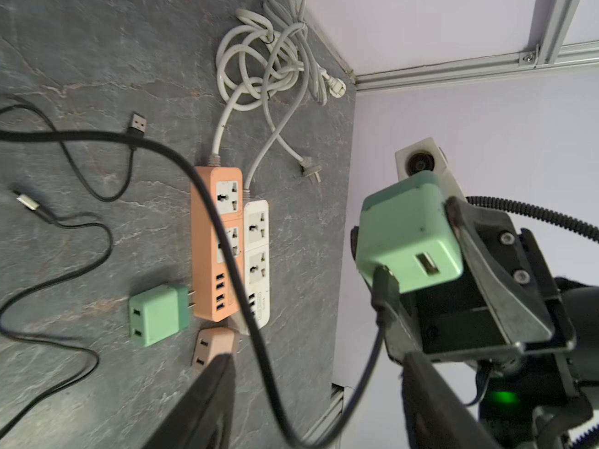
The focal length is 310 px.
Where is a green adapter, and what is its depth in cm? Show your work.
Pixel: (405, 232)
Opposite edges: (356, 251), (448, 221)
Size in the image = sqrt((448 - 356)**2 + (251 - 221)**2) = 97 px
Physical size ~ 3.7 cm
Distance from the camera = focal length * physical size / size in the image = 310 * 3.7 / 97 = 11.8 cm
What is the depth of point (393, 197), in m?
0.134
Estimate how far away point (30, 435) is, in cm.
22.2
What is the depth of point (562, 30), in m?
0.513
